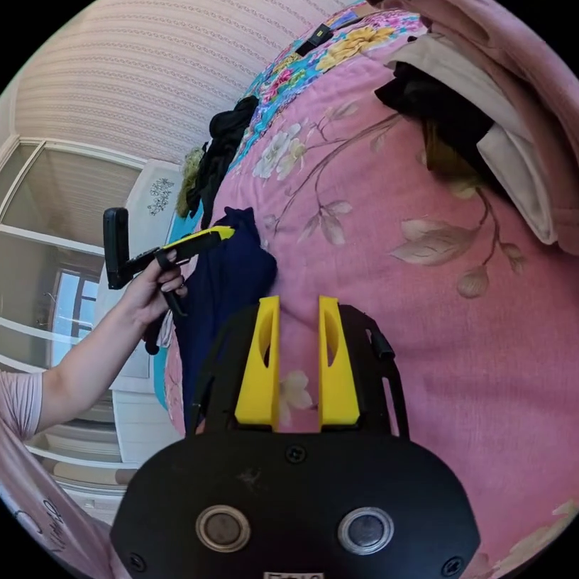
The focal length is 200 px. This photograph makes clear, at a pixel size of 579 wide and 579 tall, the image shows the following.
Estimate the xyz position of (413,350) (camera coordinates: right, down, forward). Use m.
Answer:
(0.075, 0.036, 0.103)

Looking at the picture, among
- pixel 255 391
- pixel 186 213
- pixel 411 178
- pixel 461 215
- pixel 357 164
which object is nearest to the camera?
pixel 255 391

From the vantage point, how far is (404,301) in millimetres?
115

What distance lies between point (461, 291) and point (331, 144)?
0.660 ft

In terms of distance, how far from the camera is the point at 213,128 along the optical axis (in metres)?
0.525

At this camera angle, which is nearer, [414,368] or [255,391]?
[255,391]

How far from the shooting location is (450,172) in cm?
9.2

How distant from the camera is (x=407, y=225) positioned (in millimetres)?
120

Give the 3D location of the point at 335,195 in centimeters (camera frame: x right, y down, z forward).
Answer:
(4.3, -9.0, 17.6)

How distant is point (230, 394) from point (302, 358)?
114 mm

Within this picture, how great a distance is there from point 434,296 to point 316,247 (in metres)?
0.115

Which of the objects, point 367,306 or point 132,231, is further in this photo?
point 132,231

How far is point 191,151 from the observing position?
95.1 centimetres

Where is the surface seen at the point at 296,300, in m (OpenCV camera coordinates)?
(0.006, 0.011, 0.195)

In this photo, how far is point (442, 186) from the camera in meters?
0.102

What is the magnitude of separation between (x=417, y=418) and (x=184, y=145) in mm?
2052

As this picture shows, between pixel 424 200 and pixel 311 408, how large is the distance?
179 mm

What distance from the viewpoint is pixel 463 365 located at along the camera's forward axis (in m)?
0.077

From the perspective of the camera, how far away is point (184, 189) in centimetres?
103.4

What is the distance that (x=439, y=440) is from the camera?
7.2 centimetres

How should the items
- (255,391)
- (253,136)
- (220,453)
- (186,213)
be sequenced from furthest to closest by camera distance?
(186,213), (253,136), (255,391), (220,453)

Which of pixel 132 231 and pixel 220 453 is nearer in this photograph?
pixel 220 453

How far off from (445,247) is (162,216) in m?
1.747
